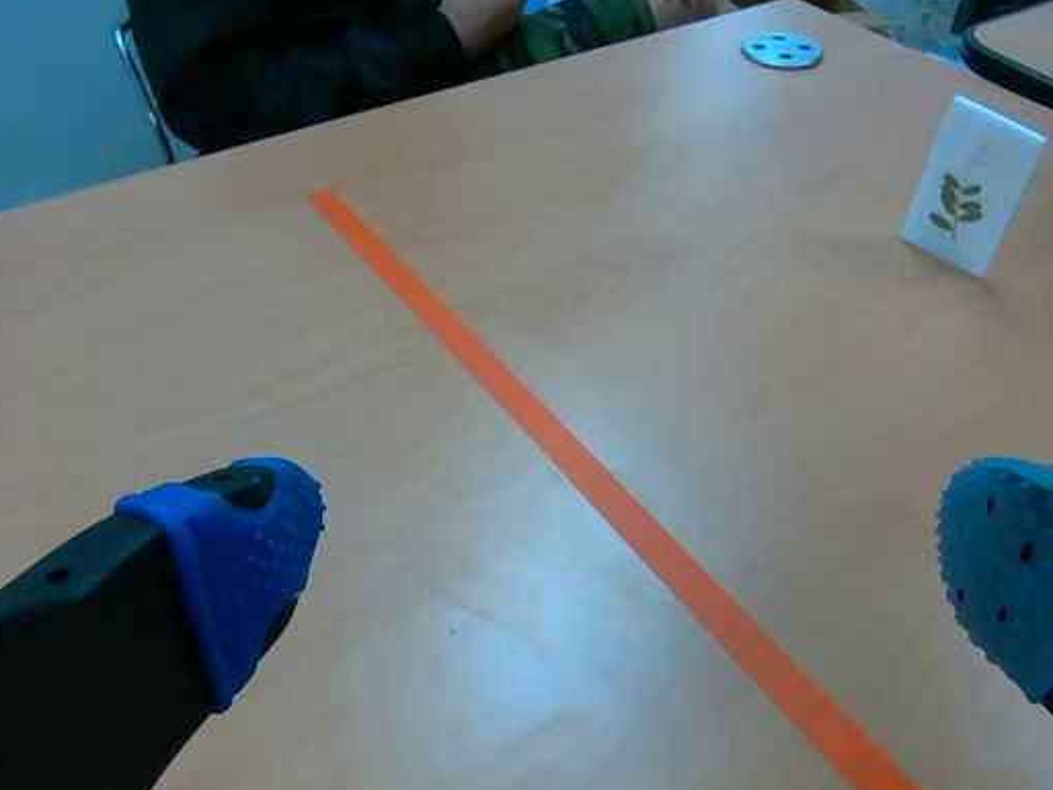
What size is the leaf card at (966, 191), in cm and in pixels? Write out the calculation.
Physical size ≈ 9.3 cm
Edge pixels: (935, 257), (1003, 114)
Size in pixels = √((1003 - 935)² + (257 - 114)²) = 158 px
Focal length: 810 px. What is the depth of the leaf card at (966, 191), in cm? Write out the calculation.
Depth = focal length · physical size / size in pixels = 810 · 9.3 / 158 = 47.7 cm
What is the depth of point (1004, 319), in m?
0.484
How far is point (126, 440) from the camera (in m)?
0.396
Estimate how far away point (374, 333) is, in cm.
45.3
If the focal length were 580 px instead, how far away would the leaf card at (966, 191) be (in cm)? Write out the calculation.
Depth = focal length · physical size / size in pixels = 580 · 9.3 / 158 = 34.1 cm
